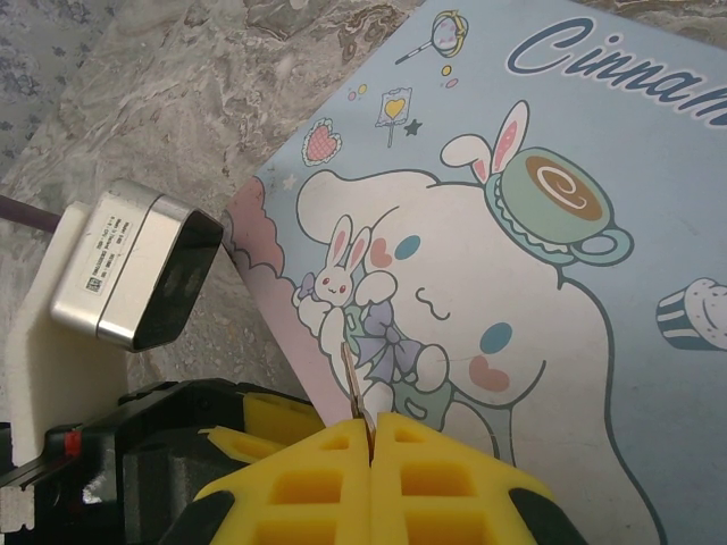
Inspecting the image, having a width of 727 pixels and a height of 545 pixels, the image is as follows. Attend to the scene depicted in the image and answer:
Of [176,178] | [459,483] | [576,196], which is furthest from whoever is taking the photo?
[176,178]

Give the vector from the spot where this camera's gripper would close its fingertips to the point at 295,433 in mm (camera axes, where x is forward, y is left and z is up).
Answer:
(66, 26, -22)

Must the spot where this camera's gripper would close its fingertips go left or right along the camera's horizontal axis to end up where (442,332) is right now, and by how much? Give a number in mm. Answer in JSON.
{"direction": "right", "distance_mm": 18}

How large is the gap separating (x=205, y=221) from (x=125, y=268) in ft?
0.086

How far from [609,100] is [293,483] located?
0.364 ft

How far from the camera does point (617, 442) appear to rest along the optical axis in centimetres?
8.2

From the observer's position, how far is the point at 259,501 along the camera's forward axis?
6.3 centimetres

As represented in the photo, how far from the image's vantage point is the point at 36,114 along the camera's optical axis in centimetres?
56.4

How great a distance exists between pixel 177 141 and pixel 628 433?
361 mm

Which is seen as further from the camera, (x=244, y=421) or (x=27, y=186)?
(x=27, y=186)

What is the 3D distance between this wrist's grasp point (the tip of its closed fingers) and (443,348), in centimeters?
2.8

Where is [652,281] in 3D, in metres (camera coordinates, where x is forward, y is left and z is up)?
(0.089, -0.058, -0.002)

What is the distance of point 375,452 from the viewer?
7.5cm

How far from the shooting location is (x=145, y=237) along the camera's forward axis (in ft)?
0.371

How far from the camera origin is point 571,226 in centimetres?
10.1

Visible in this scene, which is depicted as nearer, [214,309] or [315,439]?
[315,439]

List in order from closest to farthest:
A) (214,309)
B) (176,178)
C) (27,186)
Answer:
(214,309), (176,178), (27,186)

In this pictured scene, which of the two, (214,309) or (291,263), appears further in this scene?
(214,309)

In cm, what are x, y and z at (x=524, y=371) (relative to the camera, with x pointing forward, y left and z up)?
(9.4, -3.4, -2.1)

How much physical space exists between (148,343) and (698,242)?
0.132 metres

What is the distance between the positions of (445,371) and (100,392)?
10.1 cm

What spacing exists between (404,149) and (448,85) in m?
0.024

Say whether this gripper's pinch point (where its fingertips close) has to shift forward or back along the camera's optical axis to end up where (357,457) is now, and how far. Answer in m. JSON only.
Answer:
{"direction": "back", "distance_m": 0.020}

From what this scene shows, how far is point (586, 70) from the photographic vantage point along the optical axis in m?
0.113

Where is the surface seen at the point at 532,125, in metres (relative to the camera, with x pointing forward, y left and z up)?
(0.115, -0.044, 0.039)

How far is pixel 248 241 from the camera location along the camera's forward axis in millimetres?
152

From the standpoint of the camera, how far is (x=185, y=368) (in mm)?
248
